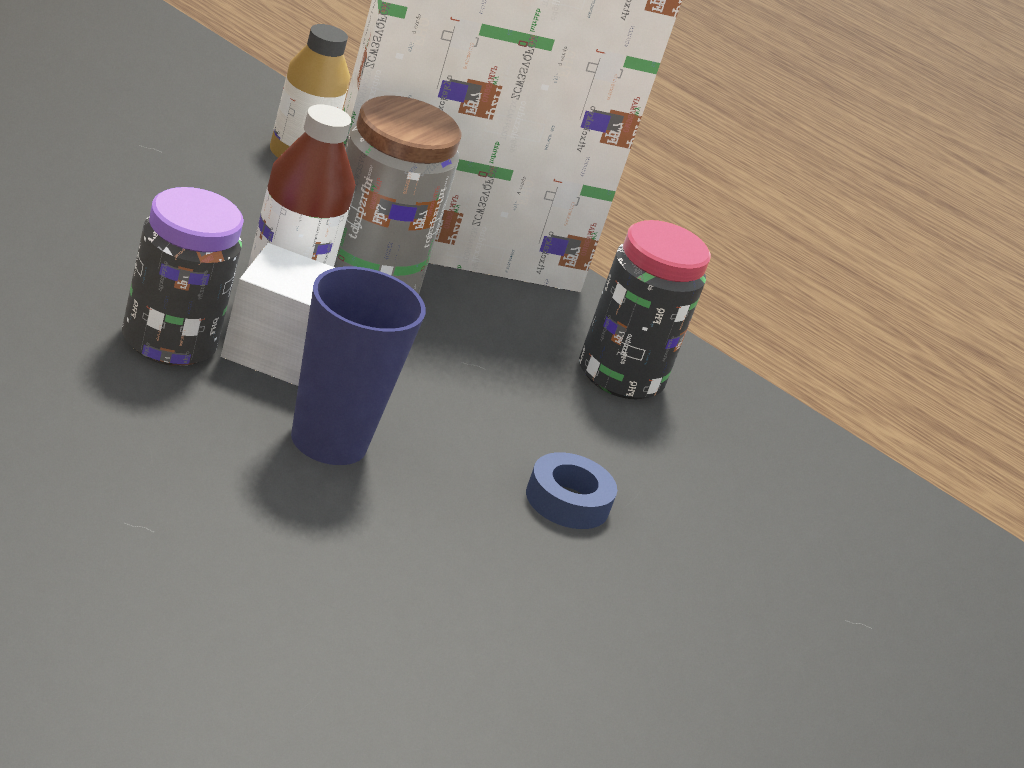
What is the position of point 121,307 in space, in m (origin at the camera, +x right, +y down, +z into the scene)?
(-0.269, -0.053, 1.426)

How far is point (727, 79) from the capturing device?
418.2 centimetres

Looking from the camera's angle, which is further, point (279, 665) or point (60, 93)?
point (60, 93)

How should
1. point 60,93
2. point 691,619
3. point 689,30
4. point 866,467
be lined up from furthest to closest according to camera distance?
point 689,30, point 60,93, point 866,467, point 691,619

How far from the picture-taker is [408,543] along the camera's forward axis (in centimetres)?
129.7

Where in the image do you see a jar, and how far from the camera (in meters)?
[183, 276], 1.340 meters

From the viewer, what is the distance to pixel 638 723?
1216mm

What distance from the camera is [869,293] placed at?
357.2cm

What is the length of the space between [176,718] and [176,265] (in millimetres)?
341

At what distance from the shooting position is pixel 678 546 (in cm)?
137.5

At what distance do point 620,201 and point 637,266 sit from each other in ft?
7.073

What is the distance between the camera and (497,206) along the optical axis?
1.569 metres

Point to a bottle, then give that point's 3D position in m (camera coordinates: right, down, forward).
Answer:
(311,83), at (-0.158, -0.236, 1.624)

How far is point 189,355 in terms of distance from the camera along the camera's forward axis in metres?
1.378

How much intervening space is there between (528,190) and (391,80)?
0.457ft

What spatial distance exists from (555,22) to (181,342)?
0.362 m

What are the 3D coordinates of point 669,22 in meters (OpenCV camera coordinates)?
(0.114, -0.262, 1.496)

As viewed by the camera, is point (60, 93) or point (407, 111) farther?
point (60, 93)

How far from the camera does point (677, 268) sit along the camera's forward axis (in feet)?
4.748
